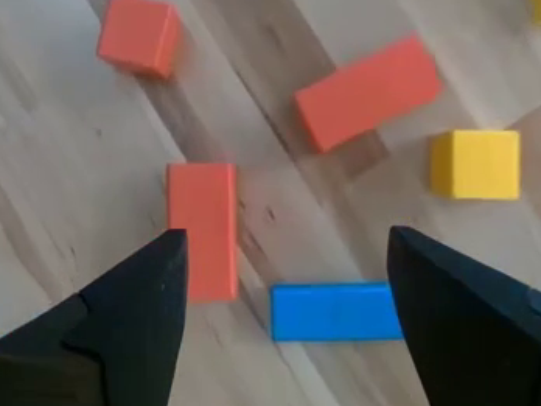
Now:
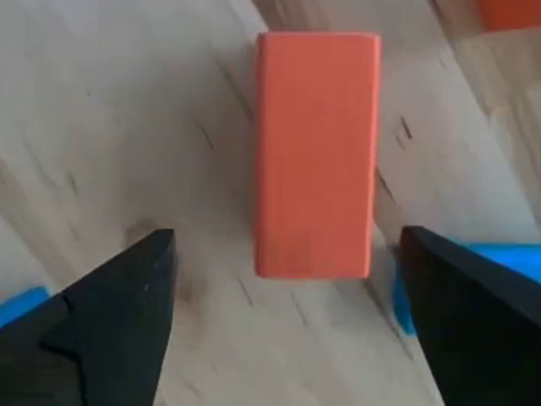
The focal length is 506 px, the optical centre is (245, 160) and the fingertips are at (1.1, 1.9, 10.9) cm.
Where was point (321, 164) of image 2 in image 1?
[203, 234]
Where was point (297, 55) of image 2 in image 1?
[187, 177]
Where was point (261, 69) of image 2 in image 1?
[168, 185]
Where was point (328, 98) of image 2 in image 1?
[205, 198]
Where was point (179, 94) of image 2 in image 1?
[135, 198]
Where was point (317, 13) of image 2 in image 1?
[214, 147]
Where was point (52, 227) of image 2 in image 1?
[60, 281]
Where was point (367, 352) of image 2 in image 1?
[257, 357]
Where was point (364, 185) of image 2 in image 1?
[227, 248]
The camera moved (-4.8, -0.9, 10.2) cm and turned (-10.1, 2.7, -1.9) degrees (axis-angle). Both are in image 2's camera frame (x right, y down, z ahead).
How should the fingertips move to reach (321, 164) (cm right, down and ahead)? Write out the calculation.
Same point in image 1: (203, 234)
Lens distortion: small
With the camera's turn undone = (203, 234) rotated by (10.1, -2.7, 1.9) degrees = (178, 143)
Disparity in x = 178 - 321 = -143 px
Pixels from centre = 178 - 245 = -67 px
Depth = (focal length * move right - pixels from centre * move ahead) / disparity = (506 * (-4.8) - (-67) * 10.2) / (-143) = (-2428.8 - (-683.4)) / (-143) = -1745.4 / (-143) = 12.2 cm
Right of the camera = (x - centre x) * depth / focal length = (321 - 245) * 12.2 / 506 = 1.8 cm
Down from the camera = (y - centre y) * depth / focal length = (164 - 160) * 12.2 / 506 = 0.1 cm
Offset = (right, down, depth) - fingertips = (1.8, 0.1, 12.2) - (1.1, 1.9, 10.9) = (0.7, -1.8, 1.3) cm
Between the fingers? no
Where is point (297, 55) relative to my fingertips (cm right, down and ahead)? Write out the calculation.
Same point in image 1: (187, 177)
Lens distortion: small
With the camera's turn undone = (187, 177) rotated by (10.1, -2.7, 1.9) degrees = (163, 85)
Disparity in x = 163 - 297 = -134 px
Pixels from centre = 163 - 245 = -82 px
Depth = (focal length * move right - pixels from centre * move ahead) / disparity = (506 * (-4.8) - (-82) * 10.2) / (-134) = (-2428.8 - (-836.4)) / (-134) = -1592.4 / (-134) = 11.9 cm
Right of the camera = (x - centre x) * depth / focal length = (297 - 245) * 11.9 / 506 = 1.2 cm
Down from the camera = (y - centre y) * depth / focal length = (55 - 160) * 11.9 / 506 = -2.5 cm
Offset = (right, down, depth) - fingertips = (1.2, -2.5, 11.9) - (1.1, 1.9, 10.9) = (0.1, -4.4, 1.0) cm
Between the fingers? no
